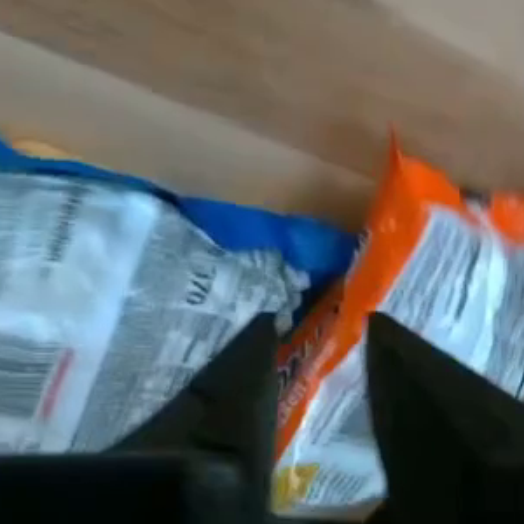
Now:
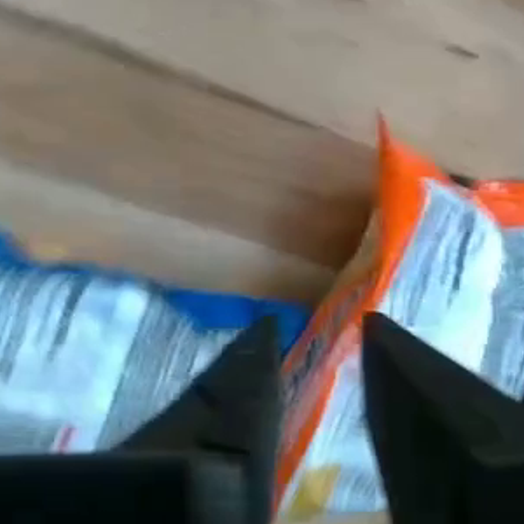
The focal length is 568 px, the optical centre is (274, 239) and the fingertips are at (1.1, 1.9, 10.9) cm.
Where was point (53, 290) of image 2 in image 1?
[45, 195]
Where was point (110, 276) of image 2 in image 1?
[114, 181]
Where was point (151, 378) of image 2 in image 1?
[161, 300]
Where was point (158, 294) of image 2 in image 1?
[171, 205]
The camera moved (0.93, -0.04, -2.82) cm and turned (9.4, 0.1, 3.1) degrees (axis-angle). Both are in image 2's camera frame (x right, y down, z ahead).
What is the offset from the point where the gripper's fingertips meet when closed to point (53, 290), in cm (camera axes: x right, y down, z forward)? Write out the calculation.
In image 1: (45, 195)
Lens distortion: small, but there's too little parallax to triangulate reliably
Estimated depth ≈ 15.4 cm
Right of the camera = (x - centre x) · depth / focal length = (53 - 274) · 15.4 / 568 = -6.0 cm
Down from the camera = (y - centre y) · depth / focal length = (290 - 239) · 15.4 / 568 = 1.4 cm
Offset = (right, down, depth) - fingertips = (-6.0, 1.4, 15.4) - (1.1, 1.9, 10.9) = (-7.1, -0.5, 4.5) cm
Would the fingertips close on that exact spot? no
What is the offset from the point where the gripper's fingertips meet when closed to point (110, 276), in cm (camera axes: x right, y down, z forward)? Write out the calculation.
In image 1: (114, 181)
Lens distortion: small
Without the rotation = (114, 181) rotated by (-9.4, -0.1, -3.1) degrees = (113, 283)
Parallax in y = 283 - 276 = 7 px, too small to triangulate
Estimated depth ≈ 16.1 cm
Right of the camera = (x - centre x) · depth / focal length = (110 - 274) · 16.1 / 568 = -4.6 cm
Down from the camera = (y - centre y) · depth / focal length = (276 - 239) · 16.1 / 568 = 1.0 cm
Offset = (right, down, depth) - fingertips = (-4.6, 1.0, 16.1) - (1.1, 1.9, 10.9) = (-5.7, -0.9, 5.2) cm
Would the fingertips close on that exact spot? no
